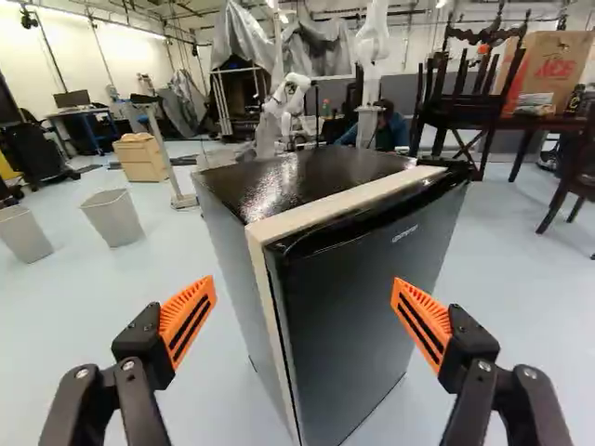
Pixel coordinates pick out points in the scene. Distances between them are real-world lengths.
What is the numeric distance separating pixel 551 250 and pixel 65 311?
306.2 cm

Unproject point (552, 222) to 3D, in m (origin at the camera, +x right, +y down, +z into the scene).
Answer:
(2.019, -0.089, 1.771)

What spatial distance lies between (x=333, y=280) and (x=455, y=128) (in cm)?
220.1

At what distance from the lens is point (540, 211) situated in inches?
76.41

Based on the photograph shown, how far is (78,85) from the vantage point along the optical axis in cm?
502.2

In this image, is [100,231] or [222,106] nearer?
[100,231]

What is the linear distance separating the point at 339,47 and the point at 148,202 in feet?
12.073

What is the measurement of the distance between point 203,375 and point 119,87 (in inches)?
313.98

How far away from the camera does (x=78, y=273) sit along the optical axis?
150.3 centimetres

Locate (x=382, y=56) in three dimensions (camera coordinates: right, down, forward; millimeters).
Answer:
(503, -1178, 1453)

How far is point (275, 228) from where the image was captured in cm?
28.0

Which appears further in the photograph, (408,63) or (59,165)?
(408,63)

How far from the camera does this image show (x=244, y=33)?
13.546ft

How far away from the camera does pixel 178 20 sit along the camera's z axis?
6024 mm

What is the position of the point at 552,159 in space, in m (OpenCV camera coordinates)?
(3.319, -1.002, 2.892)

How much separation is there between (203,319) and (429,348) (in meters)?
0.148

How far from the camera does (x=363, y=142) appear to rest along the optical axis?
179.5cm

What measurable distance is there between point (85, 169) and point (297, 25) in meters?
4.687

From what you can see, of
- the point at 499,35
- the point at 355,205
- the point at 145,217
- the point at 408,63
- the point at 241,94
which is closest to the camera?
the point at 355,205

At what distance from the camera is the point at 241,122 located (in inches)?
213.82

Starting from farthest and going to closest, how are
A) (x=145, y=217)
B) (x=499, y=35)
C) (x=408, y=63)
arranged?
1. (x=408, y=63)
2. (x=145, y=217)
3. (x=499, y=35)

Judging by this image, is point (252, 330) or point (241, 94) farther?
point (241, 94)

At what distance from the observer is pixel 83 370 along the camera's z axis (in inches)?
3.86
